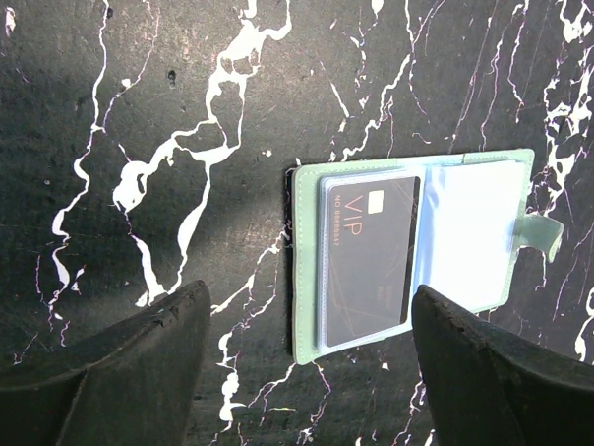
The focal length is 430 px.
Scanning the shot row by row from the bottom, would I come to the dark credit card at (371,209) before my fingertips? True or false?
false
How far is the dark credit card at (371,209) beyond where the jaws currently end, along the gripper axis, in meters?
0.063 meters
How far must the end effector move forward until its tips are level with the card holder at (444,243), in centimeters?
7.0 centimeters
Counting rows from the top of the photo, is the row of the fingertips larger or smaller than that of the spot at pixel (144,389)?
smaller
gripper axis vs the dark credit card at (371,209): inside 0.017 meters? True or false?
false
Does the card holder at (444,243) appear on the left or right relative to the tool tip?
right
